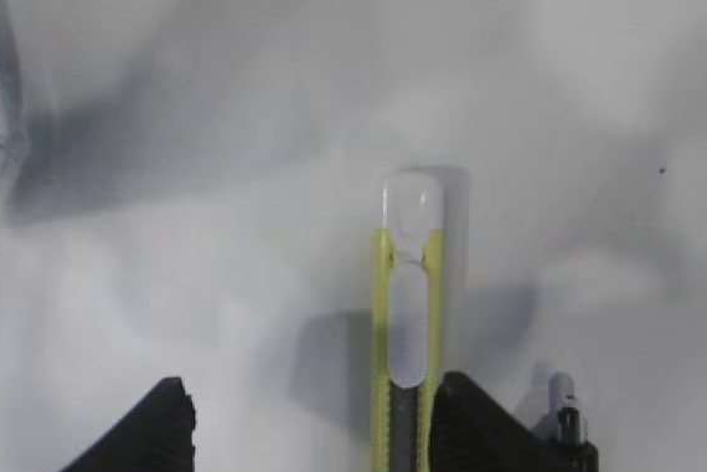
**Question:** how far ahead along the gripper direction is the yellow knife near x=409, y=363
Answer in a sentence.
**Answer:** The fingertips would draw level with the yellow knife near x=409, y=363 after a forward move of 0.016 m.

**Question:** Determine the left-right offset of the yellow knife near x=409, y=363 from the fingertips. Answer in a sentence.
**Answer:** The sideways correction needed to align the end effector with the yellow knife near x=409, y=363 is 0.024 m to the right.

